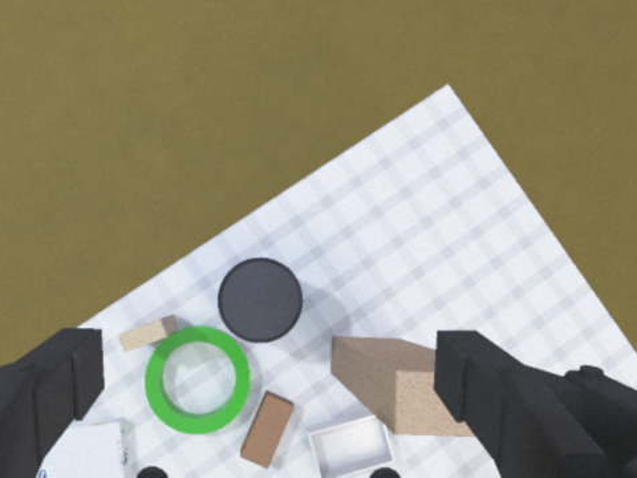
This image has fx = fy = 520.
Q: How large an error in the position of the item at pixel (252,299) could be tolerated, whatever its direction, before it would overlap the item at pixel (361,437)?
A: 0.11 m
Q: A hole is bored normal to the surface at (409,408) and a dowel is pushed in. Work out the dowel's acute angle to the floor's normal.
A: 0°
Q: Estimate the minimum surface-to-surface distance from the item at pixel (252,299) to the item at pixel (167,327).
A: 0.05 m
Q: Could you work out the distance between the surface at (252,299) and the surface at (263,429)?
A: 0.16 m
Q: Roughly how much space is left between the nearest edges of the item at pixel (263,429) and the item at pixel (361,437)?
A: 0.02 m
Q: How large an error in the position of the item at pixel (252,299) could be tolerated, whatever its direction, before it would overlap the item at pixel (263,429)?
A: 0.06 m
